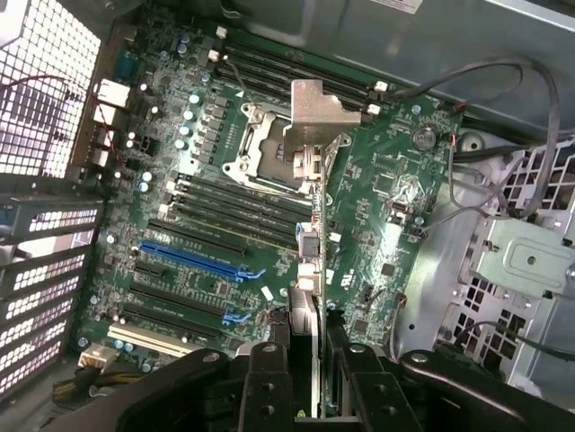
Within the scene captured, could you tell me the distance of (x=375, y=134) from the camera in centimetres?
31.6

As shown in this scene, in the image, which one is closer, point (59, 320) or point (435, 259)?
point (59, 320)

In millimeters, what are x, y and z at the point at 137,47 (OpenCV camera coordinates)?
(-129, -150, 304)

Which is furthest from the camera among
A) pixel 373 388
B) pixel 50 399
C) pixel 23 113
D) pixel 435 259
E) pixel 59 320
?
pixel 435 259

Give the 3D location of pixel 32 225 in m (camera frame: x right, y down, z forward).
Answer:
(-0.164, 0.003, 0.226)

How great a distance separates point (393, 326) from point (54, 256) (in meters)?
0.271

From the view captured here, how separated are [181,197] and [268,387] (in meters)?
0.248

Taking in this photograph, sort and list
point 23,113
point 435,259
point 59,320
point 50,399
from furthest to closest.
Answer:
1. point 435,259
2. point 59,320
3. point 50,399
4. point 23,113

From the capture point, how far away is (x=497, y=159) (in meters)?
0.340

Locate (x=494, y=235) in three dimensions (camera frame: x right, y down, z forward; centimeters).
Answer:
(14.5, 1.0, 24.5)

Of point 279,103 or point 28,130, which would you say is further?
point 279,103

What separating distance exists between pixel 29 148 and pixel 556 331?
1.272 feet

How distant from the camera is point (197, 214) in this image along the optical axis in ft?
1.034

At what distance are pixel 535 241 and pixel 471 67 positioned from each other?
129 mm

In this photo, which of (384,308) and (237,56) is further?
(384,308)

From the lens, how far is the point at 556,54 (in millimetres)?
202

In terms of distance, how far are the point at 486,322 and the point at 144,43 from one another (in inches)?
14.69

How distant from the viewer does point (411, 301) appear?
345mm

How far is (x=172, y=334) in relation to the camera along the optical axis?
1.061 ft

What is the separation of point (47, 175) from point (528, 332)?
0.370m

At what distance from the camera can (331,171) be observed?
1.039 feet

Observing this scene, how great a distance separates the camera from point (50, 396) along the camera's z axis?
0.270 m

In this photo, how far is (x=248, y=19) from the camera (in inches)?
11.57
